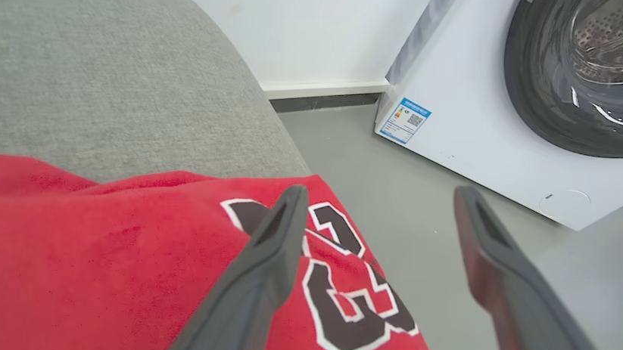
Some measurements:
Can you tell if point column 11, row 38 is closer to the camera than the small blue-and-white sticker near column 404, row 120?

Yes.

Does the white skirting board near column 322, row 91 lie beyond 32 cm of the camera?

Yes.

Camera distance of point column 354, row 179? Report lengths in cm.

69.1 cm.

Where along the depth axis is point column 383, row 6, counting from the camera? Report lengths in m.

0.642 m.

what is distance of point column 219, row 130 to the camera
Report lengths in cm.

24.4 cm.

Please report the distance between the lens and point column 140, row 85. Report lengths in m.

0.241 m.

